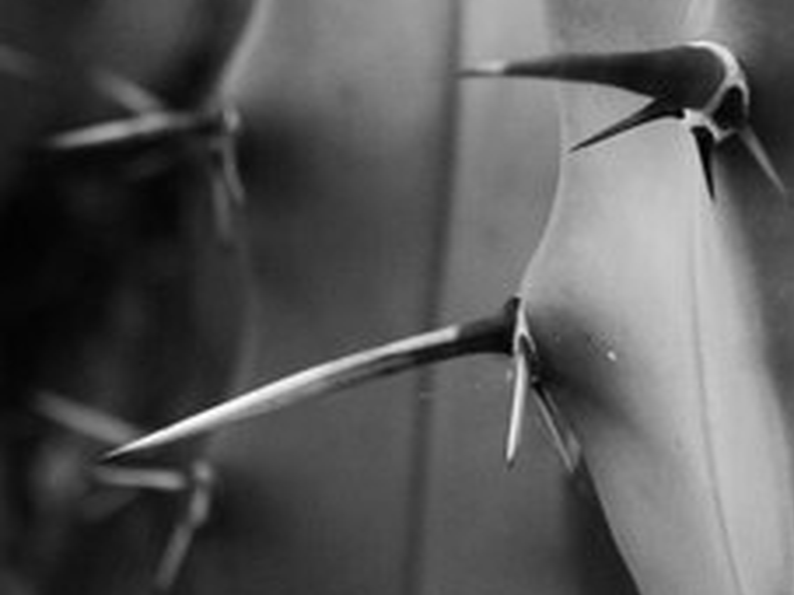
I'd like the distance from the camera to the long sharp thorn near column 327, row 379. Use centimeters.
I'd estimate 31.4 cm.
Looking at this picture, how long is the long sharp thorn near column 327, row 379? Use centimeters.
I make the long sharp thorn near column 327, row 379 about 3.0 cm.
